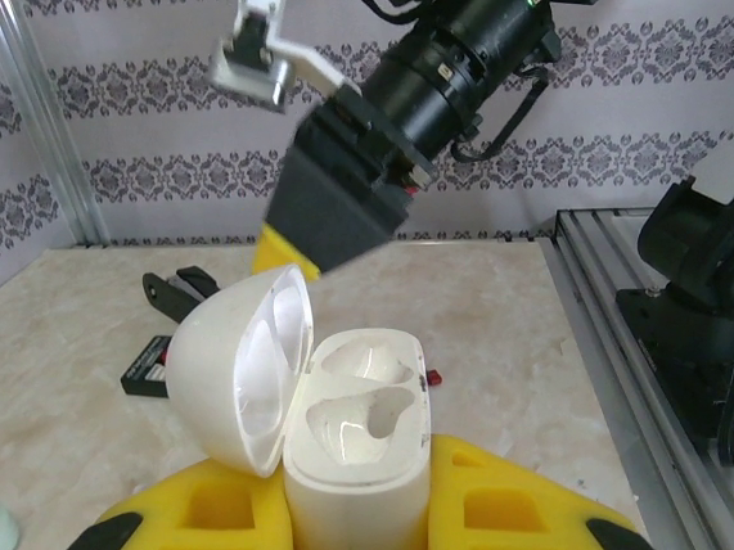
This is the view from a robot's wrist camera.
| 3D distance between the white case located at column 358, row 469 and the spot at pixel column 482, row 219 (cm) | 70.1 |
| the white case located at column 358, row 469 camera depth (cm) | 6.3 |
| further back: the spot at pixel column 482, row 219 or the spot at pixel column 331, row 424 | spot at pixel column 482, row 219 |
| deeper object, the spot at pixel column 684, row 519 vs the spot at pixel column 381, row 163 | spot at pixel column 684, row 519 |
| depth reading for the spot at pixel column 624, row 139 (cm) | 65.5 |
